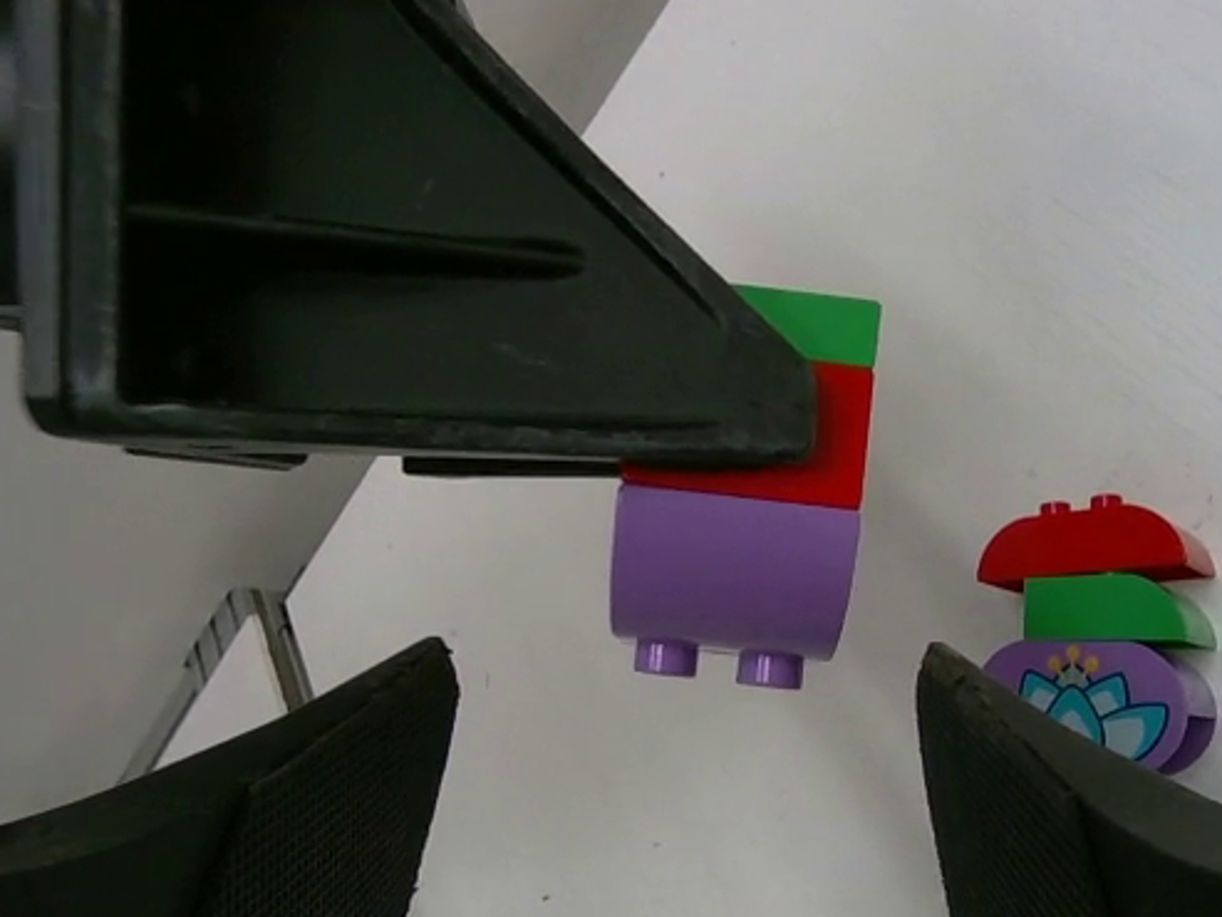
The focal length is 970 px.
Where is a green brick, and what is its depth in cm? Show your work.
Position in the image: (1067, 605)
Endpoints: (1024, 603), (1199, 614)
Size in pixels = sqrt((1199 - 1024)^2 + (614 - 603)^2) = 175 px
Real size ≈ 4.9 cm
Depth = focal length * real size / size in pixels = 970 * 4.9 / 175 = 27.2 cm
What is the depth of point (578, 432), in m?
0.117
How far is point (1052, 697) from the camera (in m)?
0.288
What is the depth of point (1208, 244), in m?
0.311
